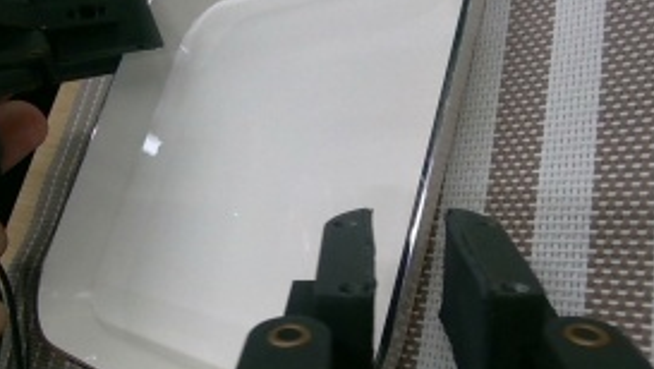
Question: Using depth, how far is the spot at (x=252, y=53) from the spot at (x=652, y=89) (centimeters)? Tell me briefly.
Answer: Straight line: 12.9 cm.

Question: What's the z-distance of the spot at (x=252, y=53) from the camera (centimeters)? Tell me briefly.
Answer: Roughly 18.7 cm.

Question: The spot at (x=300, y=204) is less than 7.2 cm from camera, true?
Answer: Nope.

